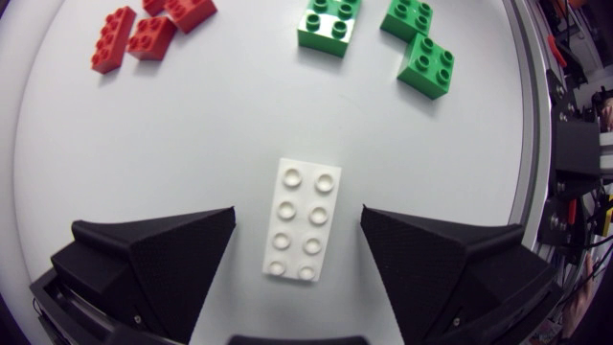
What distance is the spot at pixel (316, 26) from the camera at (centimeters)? about 10.8 centimetres
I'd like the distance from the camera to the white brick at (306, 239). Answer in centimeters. about 10.1 centimetres
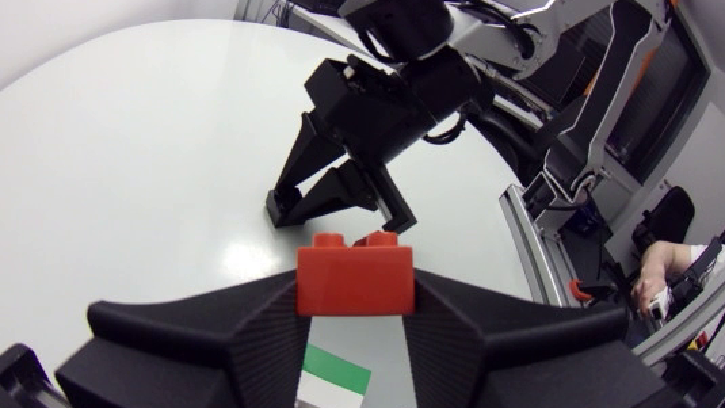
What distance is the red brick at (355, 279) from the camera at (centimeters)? about 8.3 centimetres
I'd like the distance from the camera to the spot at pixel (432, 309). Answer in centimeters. about 6.9 centimetres
